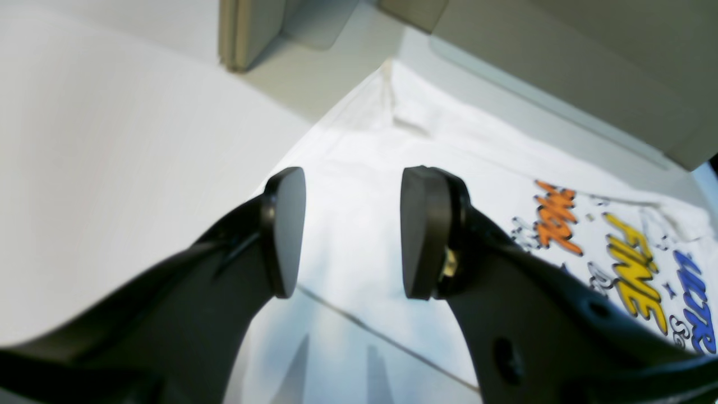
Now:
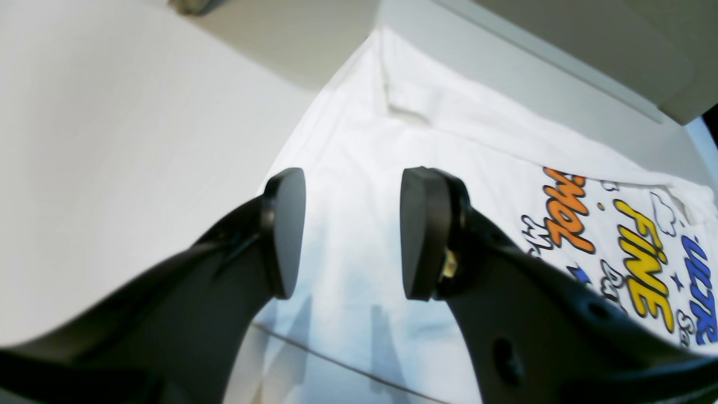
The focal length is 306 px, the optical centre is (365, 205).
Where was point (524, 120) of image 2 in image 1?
[517, 139]
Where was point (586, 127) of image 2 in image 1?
[577, 149]
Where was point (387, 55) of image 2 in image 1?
[392, 79]
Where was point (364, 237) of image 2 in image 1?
[368, 227]
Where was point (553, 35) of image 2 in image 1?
[545, 69]
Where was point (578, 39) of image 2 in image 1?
[568, 73]
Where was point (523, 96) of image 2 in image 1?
[516, 120]
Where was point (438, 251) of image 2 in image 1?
on the gripper
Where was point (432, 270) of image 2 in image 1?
on the gripper
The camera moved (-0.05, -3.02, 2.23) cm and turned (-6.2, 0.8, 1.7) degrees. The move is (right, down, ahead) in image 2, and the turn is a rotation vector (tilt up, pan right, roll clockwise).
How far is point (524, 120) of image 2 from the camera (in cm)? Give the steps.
In image 1: (517, 139)
Lens distortion: small
Without the rotation = (517, 139) rotated by (6.2, -0.8, -1.7) degrees = (514, 99)
Disparity in y = 99 - 120 = -21 px
Pixels from centre = 99 - 205 = -106 px
Depth = (focal length × move down - pixels from centre × move ahead) / disparity = (306 × (-3.02) - (-106) × 2.23) / (-21) = (-924.12 - (-236.38)) / (-21) = -687.74 / (-21) = 32.7 cm
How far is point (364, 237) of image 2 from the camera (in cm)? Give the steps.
In image 1: (368, 227)
Lens distortion: small
Without the rotation = (368, 227) rotated by (6.2, -0.8, -1.7) degrees = (364, 194)
Disparity in y = 194 - 237 = -43 px
Pixels from centre = 194 - 205 = -11 px
Depth = (focal length × move down - pixels from centre × move ahead) / disparity = (306 × (-3.02) - (-11) × 2.23) / (-43) = (-924.12 - (-24.53)) / (-43) = -899.59 / (-43) = 20.9 cm
